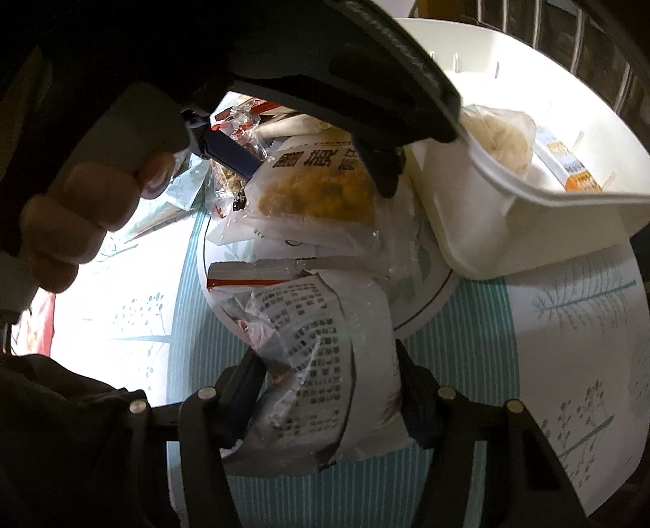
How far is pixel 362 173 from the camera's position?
0.116m

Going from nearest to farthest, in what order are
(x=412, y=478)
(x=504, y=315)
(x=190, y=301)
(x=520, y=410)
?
(x=520, y=410) → (x=412, y=478) → (x=504, y=315) → (x=190, y=301)

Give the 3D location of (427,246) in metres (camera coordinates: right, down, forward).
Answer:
(0.062, -0.020, 0.141)

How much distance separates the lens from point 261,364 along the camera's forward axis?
0.310 feet

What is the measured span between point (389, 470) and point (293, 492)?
0.183ft

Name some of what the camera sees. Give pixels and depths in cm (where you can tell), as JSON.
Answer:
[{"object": "pale snack", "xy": [499, 133], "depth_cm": 10.5}, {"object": "orange-printed packet", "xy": [576, 169]}, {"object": "white plate", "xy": [426, 300], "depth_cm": 12.9}]

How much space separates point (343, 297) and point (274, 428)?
0.053 metres

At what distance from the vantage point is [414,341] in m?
0.123

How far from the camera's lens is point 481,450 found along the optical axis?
8.9cm

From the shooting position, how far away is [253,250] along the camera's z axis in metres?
0.168

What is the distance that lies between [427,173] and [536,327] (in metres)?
0.110

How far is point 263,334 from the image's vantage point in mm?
90

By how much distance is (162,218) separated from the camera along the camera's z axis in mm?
208

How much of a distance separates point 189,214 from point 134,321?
0.112 metres

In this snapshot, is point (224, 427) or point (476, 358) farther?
point (476, 358)

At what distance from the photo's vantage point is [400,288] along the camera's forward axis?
0.444ft

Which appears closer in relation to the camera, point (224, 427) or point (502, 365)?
point (224, 427)

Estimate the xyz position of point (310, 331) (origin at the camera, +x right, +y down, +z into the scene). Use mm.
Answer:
(-5, 18, 83)
